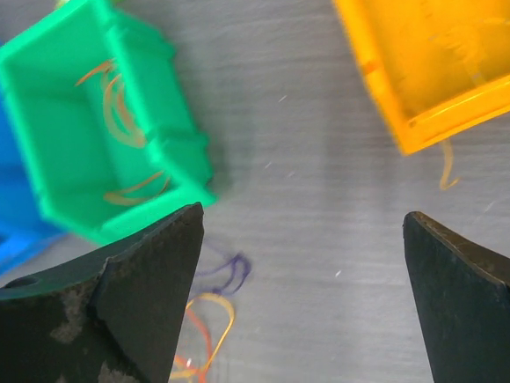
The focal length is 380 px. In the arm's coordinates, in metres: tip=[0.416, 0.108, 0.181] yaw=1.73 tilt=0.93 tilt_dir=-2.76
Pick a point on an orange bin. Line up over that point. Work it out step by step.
Orange bin: pixel (469, 28)
Spot straight below the gripper: (363, 197)
Offset right in the image ≈ 0.078 m
Offset up in the image ≈ 0.126 m
Image right, in the arm's axes = (cos(yaw), sin(yaw)) = (cos(1.73), sin(1.73)) = (-0.159, 0.987)
Image up, in the arm's axes = (-sin(yaw), cos(yaw)) = (-0.987, -0.159)
Move = offset right × image right + offset up × image up = 0.078 × (-0.159, 0.987) + 0.126 × (-0.987, -0.159) = (-0.137, 0.057) m
New position = tip + move = (0.416, 0.108) + (-0.137, 0.057) = (0.279, 0.165) m
Distance to move = √((-0.137)² + 0.057²) = 0.148 m
Lined up to begin with (within 0.02 m)? 0.148 ≥ 0.02, so no
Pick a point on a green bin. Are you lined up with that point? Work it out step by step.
Green bin: pixel (83, 165)
Spot straight below the gripper: (363, 197)
Offset right in the image ≈ -0.245 m
Offset up in the image ≈ 0.026 m
Image right, in the arm's axes = (cos(yaw), sin(yaw)) = (cos(1.73), sin(1.73)) = (-0.159, 0.987)
Image up, in the arm's axes = (-sin(yaw), cos(yaw)) = (-0.987, -0.159)
Move = offset right × image right + offset up × image up = -0.245 × (-0.159, 0.987) + 0.026 × (-0.987, -0.159) = (0.013, -0.246) m
New position = tip + move = (0.416, 0.108) + (0.013, -0.246) = (0.429, -0.138) m
Distance to move = √(0.013² + (-0.246)²) = 0.246 m
Lined up (within 0.02 m)? 0.246 ≥ 0.02, so no
